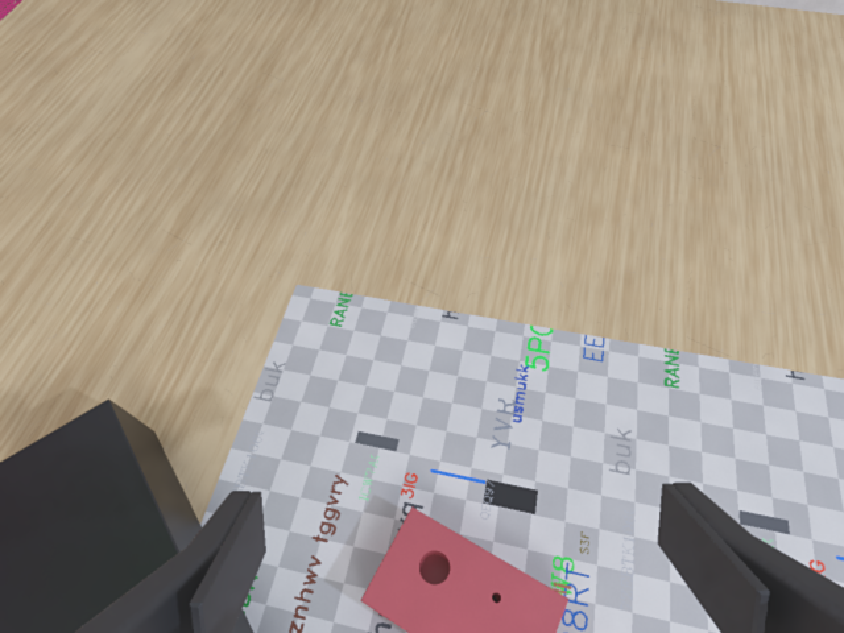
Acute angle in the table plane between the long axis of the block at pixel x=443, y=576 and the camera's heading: 58°
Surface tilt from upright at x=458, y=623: 90°
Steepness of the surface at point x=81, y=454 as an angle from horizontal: 0°
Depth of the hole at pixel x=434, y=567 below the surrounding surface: 14 mm
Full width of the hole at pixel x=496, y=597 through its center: 5 mm
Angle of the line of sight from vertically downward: 30°
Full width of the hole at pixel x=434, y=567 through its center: 15 mm
